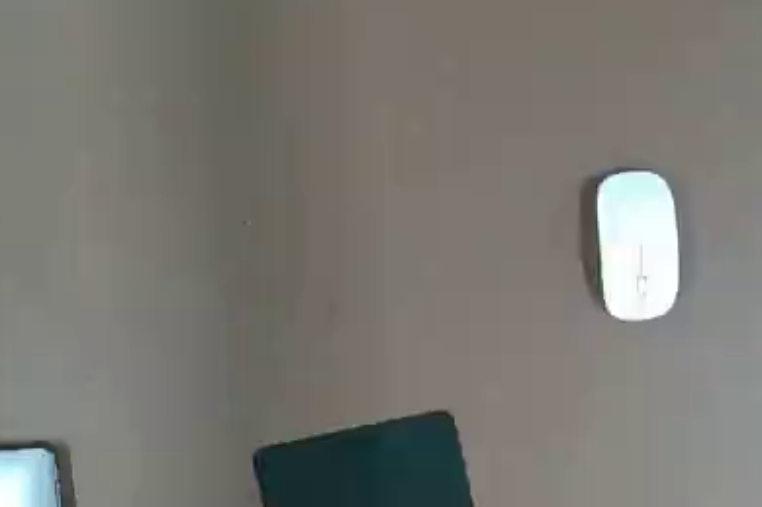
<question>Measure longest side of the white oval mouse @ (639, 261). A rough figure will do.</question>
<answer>11 cm.</answer>
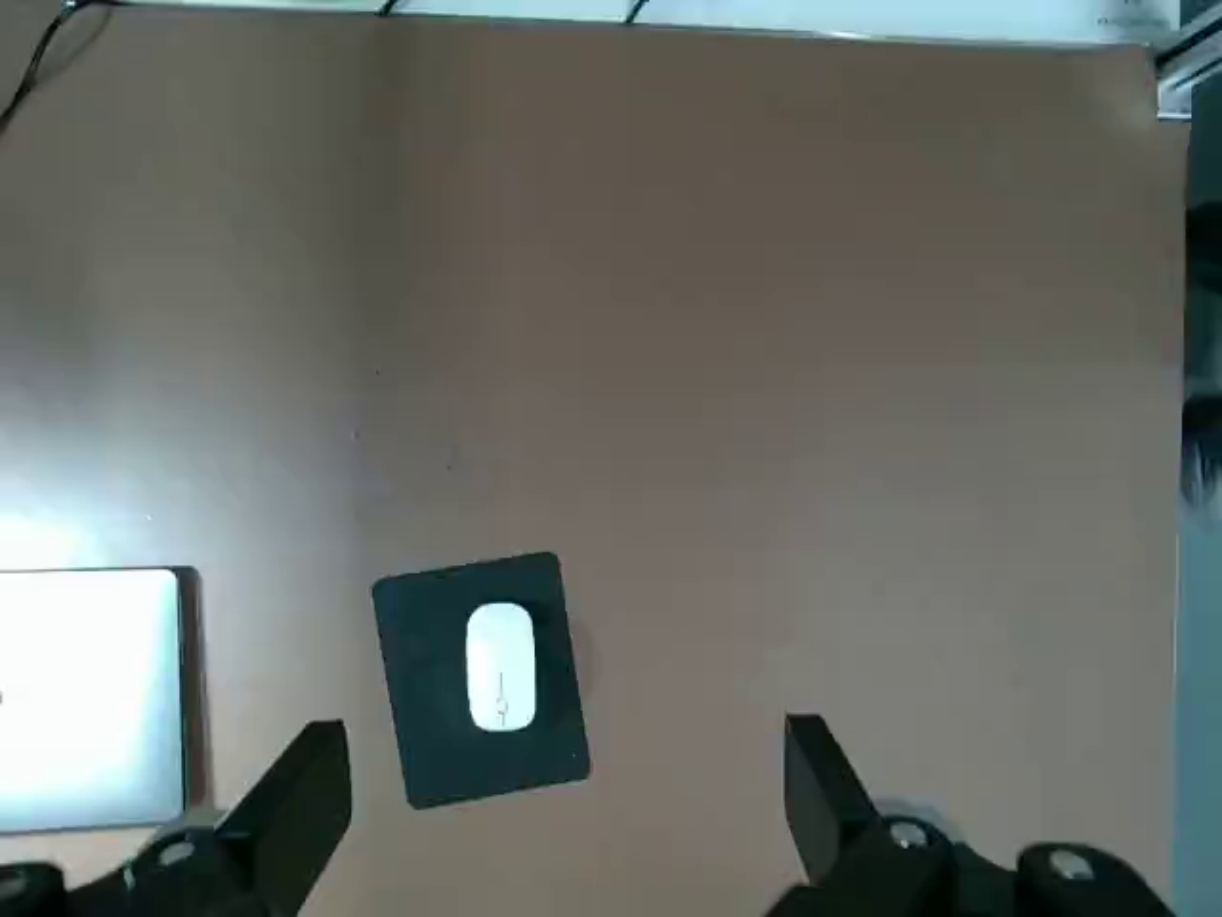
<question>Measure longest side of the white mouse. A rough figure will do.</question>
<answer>11 cm.</answer>
